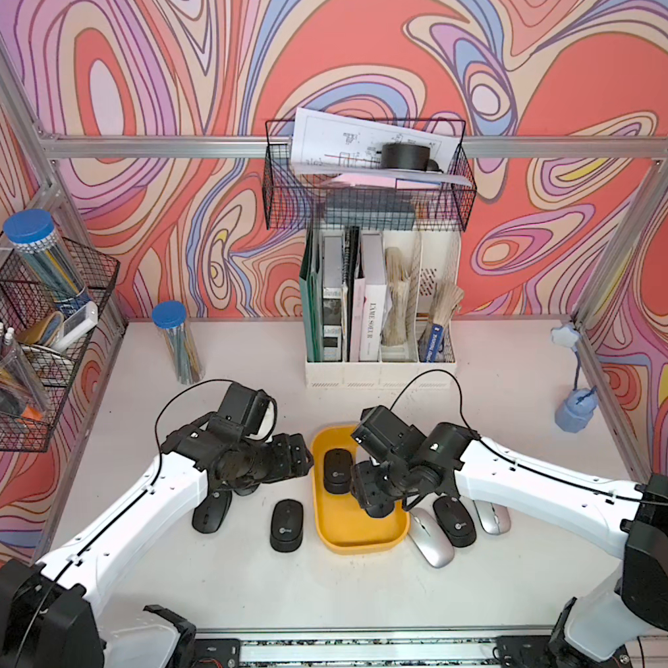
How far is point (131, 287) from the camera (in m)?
1.187
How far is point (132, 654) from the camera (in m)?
0.551
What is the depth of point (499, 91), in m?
0.866
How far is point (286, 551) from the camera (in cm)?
84.8
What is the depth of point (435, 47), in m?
0.819
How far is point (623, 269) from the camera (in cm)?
110.6
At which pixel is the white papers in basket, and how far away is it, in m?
(320, 140), 0.869 m
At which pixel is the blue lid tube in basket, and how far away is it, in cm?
(33, 234), 70.6 cm
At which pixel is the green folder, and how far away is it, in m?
(311, 281), 0.883 m
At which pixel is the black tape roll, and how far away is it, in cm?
(394, 157), 84.0 cm
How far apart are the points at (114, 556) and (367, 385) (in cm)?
70.7
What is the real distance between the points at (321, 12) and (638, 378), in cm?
94.4
